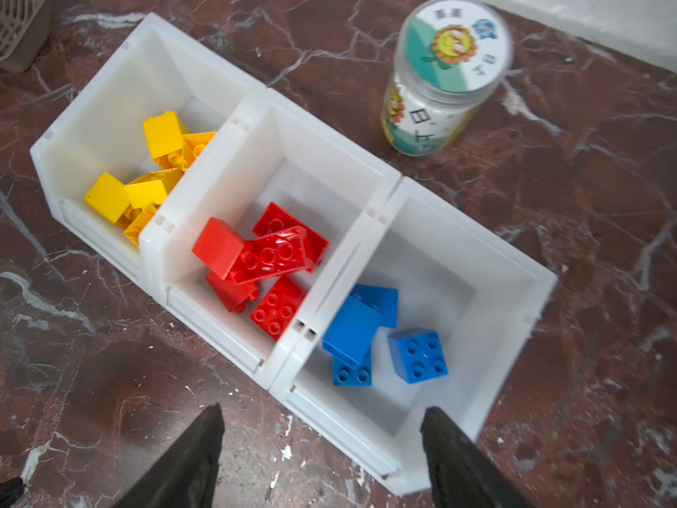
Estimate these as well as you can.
the spot at pixel (244, 295) depth from viewpoint	246 mm
the spot at pixel (126, 99) → the spot at pixel (159, 81) length	35 mm
distance from camera to the spot at pixel (159, 81)	253 mm
d(the spot at pixel (223, 92), the spot at pixel (292, 109))	80 mm
the spot at pixel (115, 221) depth from viewpoint	238 mm
